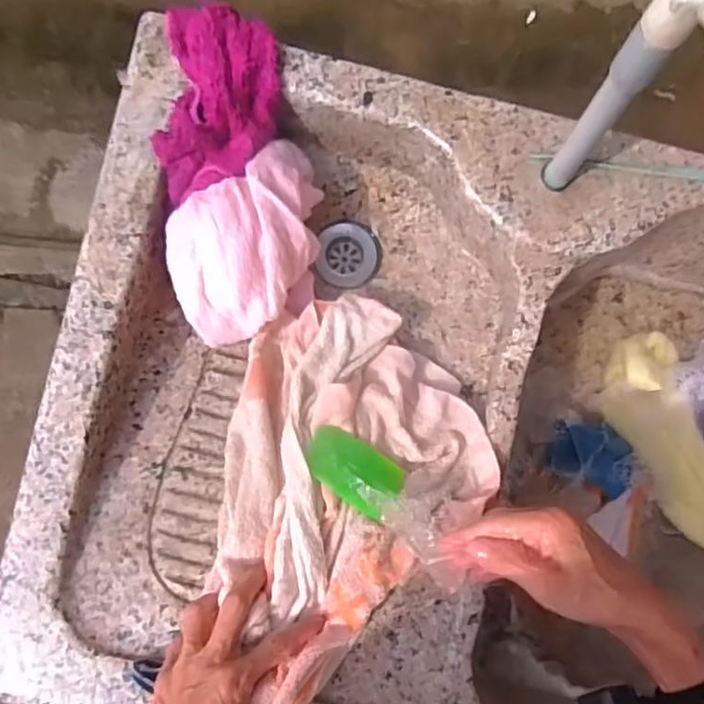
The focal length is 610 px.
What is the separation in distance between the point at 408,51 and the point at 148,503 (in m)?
1.25

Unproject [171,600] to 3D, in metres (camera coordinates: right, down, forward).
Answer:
(-0.141, 0.195, 0.451)

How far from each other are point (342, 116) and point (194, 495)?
32.8 cm

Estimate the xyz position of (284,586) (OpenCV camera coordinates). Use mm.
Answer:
(-50, 174, 427)

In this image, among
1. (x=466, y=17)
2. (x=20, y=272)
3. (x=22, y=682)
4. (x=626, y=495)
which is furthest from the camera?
(x=466, y=17)

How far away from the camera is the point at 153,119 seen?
1.662 feet

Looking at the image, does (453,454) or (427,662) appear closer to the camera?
(427,662)

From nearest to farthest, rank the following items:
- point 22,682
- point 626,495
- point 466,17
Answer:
point 22,682
point 626,495
point 466,17

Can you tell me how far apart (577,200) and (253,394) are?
0.30 metres

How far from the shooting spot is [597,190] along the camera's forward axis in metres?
0.50

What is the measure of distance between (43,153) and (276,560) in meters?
1.17

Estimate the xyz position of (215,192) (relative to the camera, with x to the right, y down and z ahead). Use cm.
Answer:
(-10.3, -11.5, 48.0)

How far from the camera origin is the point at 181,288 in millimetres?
493

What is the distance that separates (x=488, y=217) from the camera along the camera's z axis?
1.650 feet

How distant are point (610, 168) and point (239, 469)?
382 mm

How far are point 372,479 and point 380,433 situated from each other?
4.5 cm

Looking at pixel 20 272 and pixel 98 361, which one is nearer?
pixel 98 361

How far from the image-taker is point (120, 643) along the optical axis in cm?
43.7

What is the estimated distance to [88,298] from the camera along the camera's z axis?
18.77 inches

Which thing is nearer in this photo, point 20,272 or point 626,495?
point 626,495

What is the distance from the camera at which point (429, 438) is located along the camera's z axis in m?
0.51

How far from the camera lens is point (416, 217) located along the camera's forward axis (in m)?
0.58

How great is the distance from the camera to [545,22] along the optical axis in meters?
1.43
